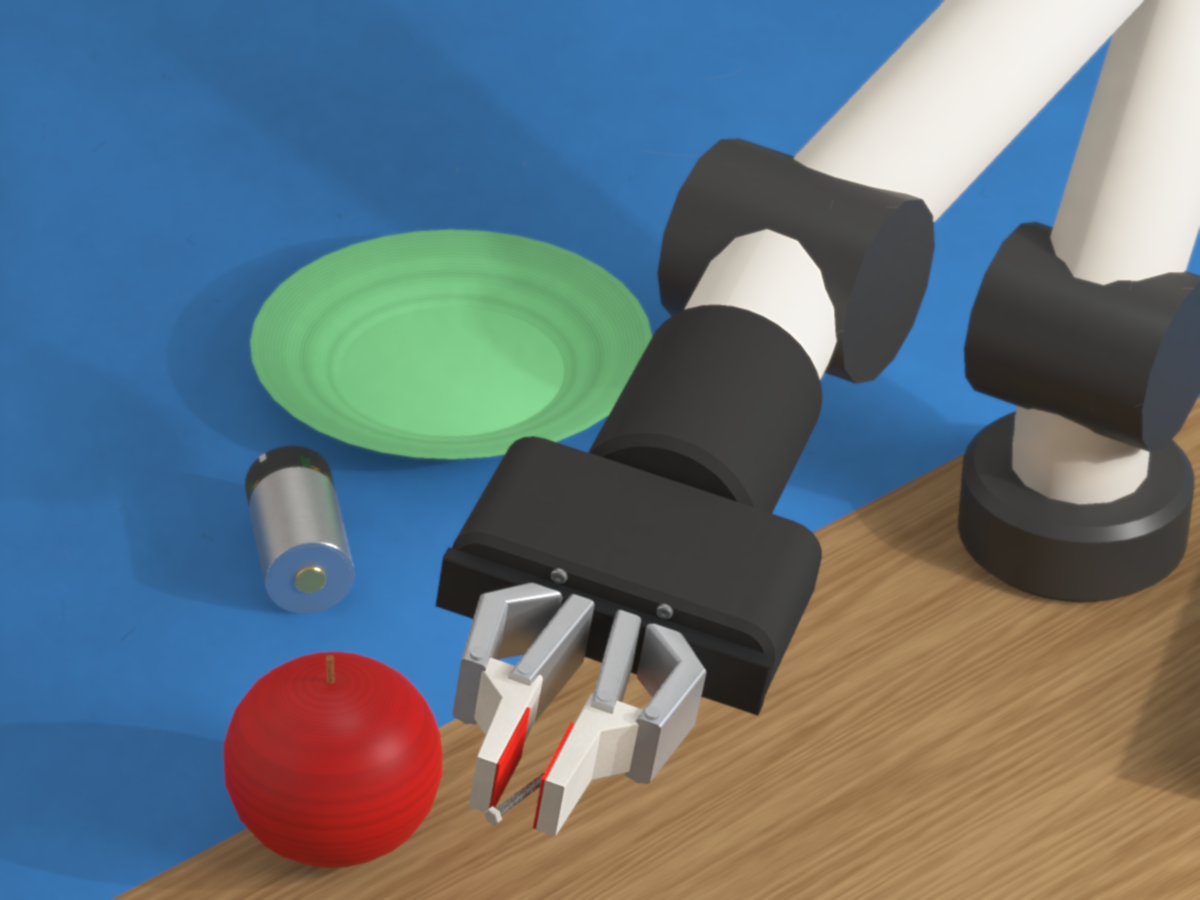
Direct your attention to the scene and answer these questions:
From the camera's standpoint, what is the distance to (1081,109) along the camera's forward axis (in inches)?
71.49

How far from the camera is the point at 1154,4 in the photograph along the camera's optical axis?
4.830ft

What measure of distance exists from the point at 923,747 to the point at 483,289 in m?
0.319

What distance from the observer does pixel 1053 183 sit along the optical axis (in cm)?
176.7

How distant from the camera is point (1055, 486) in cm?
152.3

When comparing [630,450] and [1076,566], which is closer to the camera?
[630,450]

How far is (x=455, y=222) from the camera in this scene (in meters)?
1.735

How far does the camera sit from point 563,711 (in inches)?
58.21

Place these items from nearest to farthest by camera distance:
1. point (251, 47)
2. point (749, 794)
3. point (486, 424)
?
1. point (749, 794)
2. point (486, 424)
3. point (251, 47)

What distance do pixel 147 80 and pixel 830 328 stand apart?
54.6cm

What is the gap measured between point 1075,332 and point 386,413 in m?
0.290

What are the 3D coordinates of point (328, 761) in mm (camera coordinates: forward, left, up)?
(1366, 90, -103)

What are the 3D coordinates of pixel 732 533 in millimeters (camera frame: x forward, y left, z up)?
(1272, -41, -26)

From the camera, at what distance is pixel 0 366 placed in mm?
1646

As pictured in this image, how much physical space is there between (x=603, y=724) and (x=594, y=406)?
404 mm

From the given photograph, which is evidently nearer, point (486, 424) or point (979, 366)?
point (979, 366)

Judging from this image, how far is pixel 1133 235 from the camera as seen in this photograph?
1.480m
